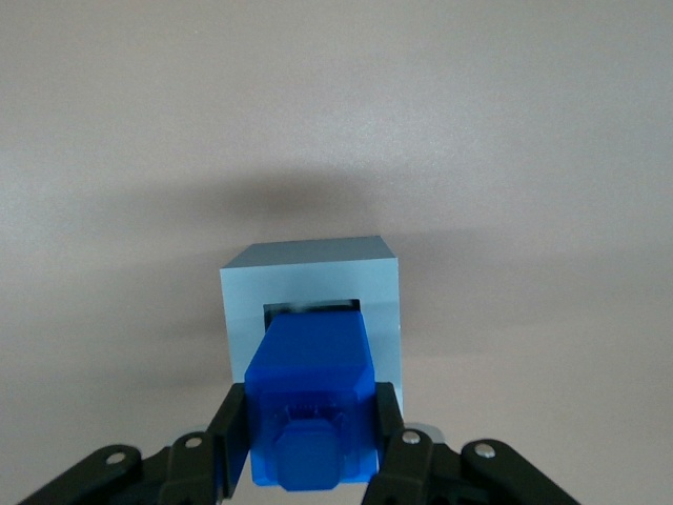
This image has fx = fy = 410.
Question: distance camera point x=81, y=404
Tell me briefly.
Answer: Approximately 30.2 cm.

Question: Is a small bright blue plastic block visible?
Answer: yep

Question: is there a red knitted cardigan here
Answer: nope

